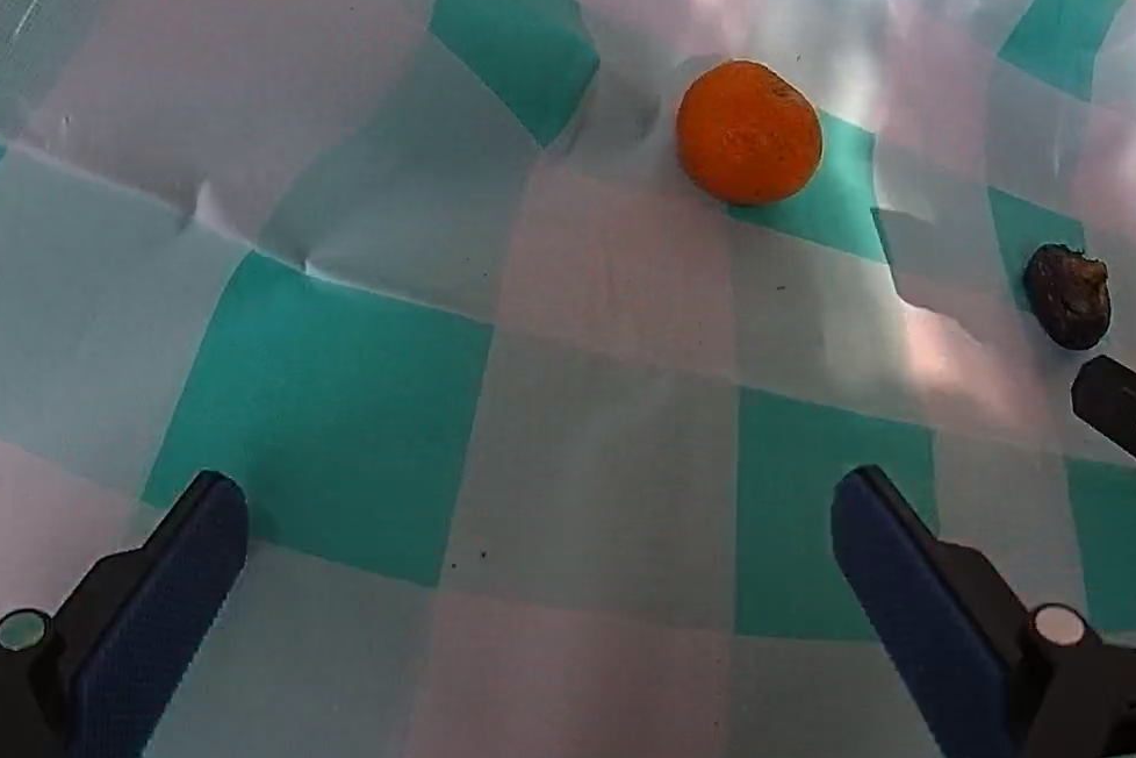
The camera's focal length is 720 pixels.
in this photo, which way does the dark fruit near [1070, 297] have to slide to end up at the orange near [748, 134]: right or left?
left

Is the orange near [748, 134] over 79 mm wide? True or false?
False.

Picture-wise, does getting the orange near [748, 134] to the dark fruit near [1070, 297] require moving it down or up?
down

